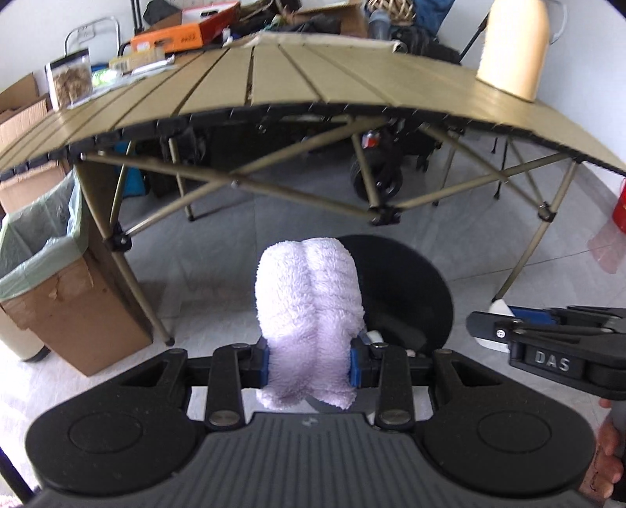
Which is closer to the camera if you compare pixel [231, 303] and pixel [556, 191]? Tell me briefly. For pixel [231, 303] versus pixel [556, 191], closer to the camera is pixel [231, 303].
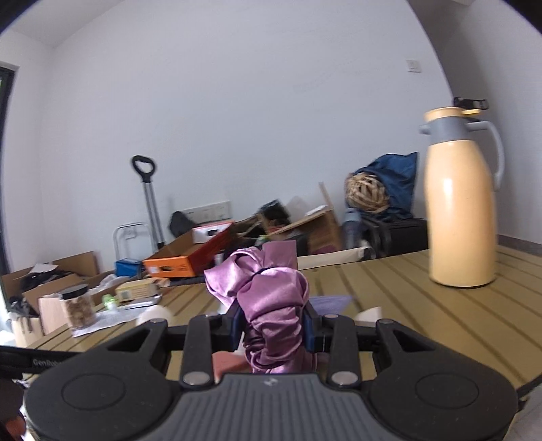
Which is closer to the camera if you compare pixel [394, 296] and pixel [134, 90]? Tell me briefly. For pixel [394, 296] versus pixel [134, 90], closer to the camera is pixel [394, 296].
